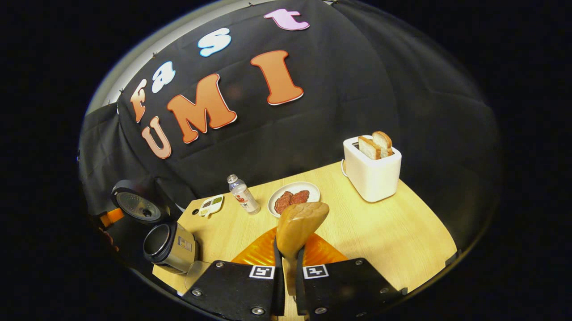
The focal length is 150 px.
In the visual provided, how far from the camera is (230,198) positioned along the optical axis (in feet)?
2.393

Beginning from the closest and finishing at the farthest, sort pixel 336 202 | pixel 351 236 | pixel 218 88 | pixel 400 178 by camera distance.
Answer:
pixel 351 236 → pixel 336 202 → pixel 218 88 → pixel 400 178

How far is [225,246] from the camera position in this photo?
40.3 cm

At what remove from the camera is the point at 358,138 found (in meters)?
0.415

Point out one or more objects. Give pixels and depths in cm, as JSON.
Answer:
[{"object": "white toaster", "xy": [372, 174], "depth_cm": 32.0}, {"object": "white plate", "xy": [294, 186], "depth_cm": 59.9}, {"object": "wooden table", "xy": [393, 232], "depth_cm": 24.7}, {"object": "upright small bottle", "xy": [243, 194], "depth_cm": 49.3}, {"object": "small dish", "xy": [211, 205], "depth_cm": 68.7}, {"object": "wooden spoon", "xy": [298, 227], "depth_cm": 8.7}]

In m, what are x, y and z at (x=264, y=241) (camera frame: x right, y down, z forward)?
(-0.018, 0.075, 0.103)

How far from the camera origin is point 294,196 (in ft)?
1.775

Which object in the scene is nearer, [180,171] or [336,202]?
[336,202]

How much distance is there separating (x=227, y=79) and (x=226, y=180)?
62.9 centimetres

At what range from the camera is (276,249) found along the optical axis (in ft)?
0.302

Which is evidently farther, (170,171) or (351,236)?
(170,171)

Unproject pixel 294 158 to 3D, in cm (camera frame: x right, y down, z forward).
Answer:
(4.0, -3.0, 71.7)

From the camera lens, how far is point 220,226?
52.3 centimetres

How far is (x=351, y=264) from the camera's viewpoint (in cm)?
6.1

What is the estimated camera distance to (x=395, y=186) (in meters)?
0.325

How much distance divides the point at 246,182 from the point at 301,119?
0.492 meters

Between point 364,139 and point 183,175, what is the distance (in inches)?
40.06

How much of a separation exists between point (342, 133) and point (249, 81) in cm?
51.4
